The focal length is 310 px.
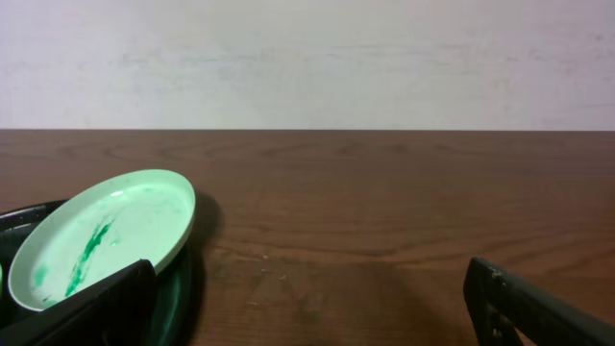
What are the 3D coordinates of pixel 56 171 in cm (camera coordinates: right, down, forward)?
(-41.8, 0.0, 51.9)

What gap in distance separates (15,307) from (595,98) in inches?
33.09

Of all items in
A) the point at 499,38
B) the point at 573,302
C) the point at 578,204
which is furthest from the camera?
the point at 499,38

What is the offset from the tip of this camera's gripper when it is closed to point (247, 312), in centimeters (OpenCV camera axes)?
(-5.1, 9.1, 18.2)

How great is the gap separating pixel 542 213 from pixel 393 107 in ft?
0.96

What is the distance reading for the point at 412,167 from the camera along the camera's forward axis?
18.85 inches

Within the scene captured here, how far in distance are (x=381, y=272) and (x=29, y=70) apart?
2.514 feet

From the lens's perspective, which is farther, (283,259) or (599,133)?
(599,133)

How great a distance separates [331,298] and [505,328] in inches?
8.69

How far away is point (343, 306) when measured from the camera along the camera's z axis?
279mm

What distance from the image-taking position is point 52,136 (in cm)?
64.7

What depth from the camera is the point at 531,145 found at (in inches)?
20.58

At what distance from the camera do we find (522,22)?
48.3 centimetres

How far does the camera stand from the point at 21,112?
2.219ft

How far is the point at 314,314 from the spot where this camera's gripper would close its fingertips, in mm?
200

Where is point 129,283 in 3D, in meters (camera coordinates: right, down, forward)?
(-0.047, 0.030, 0.082)

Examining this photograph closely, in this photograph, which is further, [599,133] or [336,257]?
[599,133]

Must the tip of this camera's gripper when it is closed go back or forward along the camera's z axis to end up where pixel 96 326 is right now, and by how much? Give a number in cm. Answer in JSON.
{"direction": "back", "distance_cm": 2.4}

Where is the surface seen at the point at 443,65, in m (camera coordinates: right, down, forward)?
(0.237, -0.181, 0.529)

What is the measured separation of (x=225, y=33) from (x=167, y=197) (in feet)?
1.05

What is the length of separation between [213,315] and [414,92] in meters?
0.48

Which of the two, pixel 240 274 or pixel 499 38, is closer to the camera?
pixel 240 274

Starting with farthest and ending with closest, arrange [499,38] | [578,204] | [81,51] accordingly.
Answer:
[81,51] > [499,38] > [578,204]

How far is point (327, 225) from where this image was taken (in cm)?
37.5

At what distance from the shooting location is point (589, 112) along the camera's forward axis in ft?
1.78

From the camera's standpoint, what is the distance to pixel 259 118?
2.029ft

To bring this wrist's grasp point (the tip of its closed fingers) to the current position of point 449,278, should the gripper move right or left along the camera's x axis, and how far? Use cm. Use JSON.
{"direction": "right", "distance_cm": 13.9}
